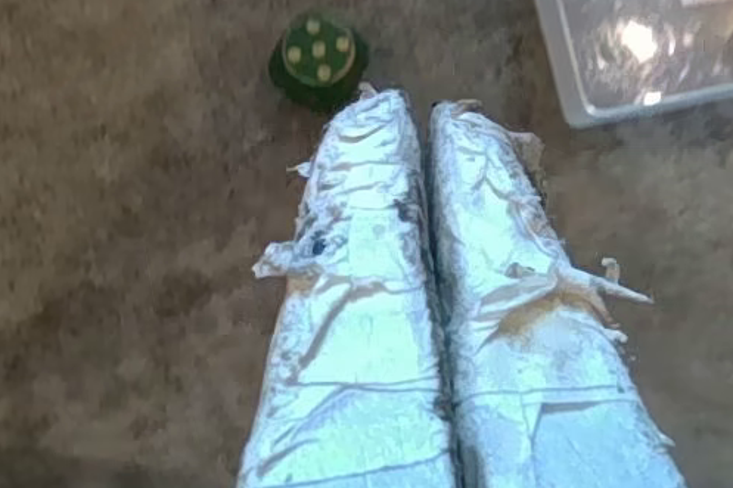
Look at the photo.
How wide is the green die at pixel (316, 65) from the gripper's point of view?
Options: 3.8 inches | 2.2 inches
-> 2.2 inches
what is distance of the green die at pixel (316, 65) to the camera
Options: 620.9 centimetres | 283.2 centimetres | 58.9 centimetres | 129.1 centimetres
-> 58.9 centimetres
